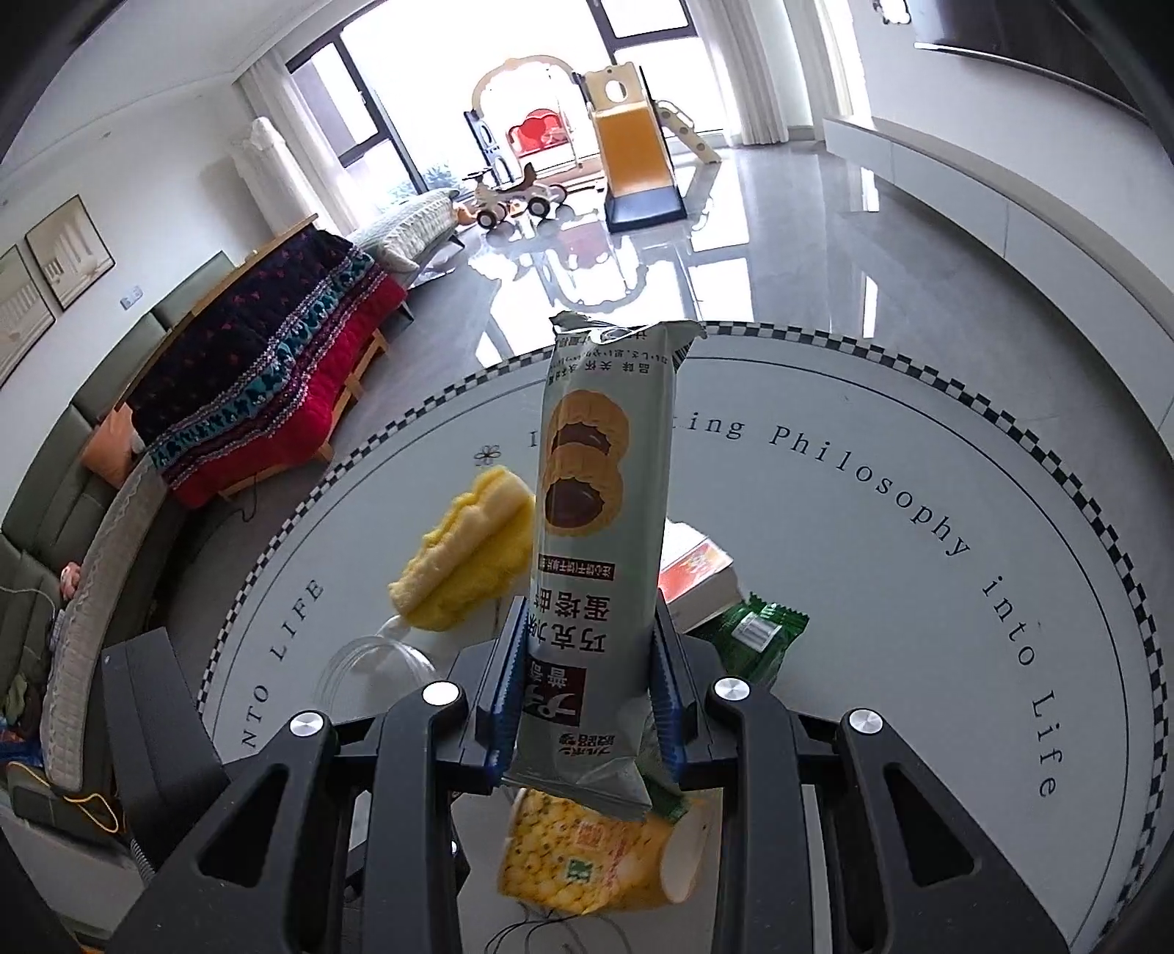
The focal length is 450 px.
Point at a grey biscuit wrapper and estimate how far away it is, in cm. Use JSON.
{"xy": [609, 392], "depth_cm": 9.7}
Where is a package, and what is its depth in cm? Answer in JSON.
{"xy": [572, 859], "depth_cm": 13.5}
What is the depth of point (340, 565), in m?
0.34
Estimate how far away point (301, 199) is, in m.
2.24
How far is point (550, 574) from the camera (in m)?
0.10
